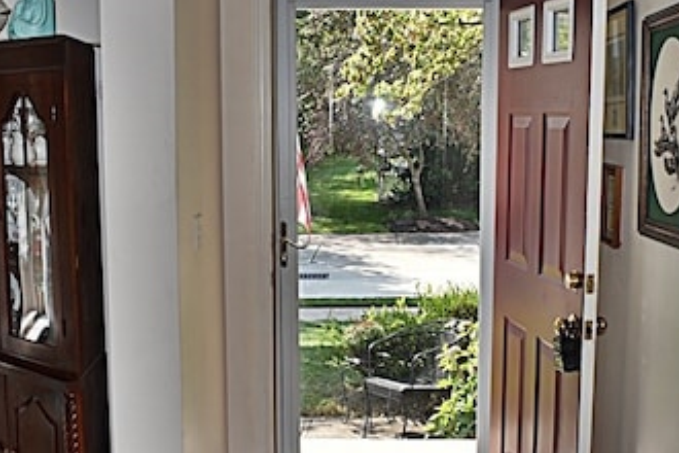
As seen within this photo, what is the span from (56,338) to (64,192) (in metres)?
0.47

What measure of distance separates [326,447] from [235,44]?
1.73 m

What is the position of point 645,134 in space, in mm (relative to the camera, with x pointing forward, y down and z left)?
(2927, -263, -877)

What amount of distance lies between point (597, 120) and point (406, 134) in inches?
52.3

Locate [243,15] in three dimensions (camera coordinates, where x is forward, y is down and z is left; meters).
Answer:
(4.02, -0.81, 0.37)

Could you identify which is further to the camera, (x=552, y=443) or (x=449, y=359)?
(x=449, y=359)

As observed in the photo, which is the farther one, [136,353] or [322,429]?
[322,429]

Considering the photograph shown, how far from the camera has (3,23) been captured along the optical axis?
366cm

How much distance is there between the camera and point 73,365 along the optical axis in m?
3.19

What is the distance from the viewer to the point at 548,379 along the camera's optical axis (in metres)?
3.42

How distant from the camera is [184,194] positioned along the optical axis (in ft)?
10.8

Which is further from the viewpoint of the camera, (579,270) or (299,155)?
(299,155)

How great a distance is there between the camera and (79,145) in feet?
10.5

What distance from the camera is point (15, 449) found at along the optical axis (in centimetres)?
343

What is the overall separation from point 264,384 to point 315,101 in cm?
117

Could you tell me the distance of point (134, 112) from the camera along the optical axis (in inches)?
123

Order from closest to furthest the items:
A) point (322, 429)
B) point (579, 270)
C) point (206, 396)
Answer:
1. point (579, 270)
2. point (206, 396)
3. point (322, 429)

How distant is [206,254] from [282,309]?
66 cm

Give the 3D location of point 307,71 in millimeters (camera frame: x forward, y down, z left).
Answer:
(4232, -633, 129)

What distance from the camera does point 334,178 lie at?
427cm

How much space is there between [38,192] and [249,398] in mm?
1345

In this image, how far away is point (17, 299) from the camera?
3.40m

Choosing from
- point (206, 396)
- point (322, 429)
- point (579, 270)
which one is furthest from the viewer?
point (322, 429)
